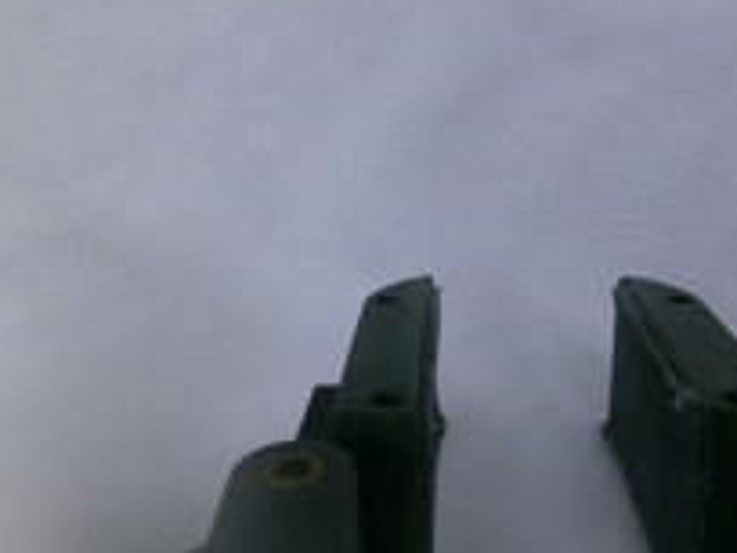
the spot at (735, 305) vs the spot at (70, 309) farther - The spot at (70, 309).
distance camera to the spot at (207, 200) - 171 millimetres.
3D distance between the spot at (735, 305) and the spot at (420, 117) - 79 millimetres.
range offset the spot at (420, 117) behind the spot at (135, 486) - 46 millimetres.
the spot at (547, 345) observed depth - 118 millimetres.
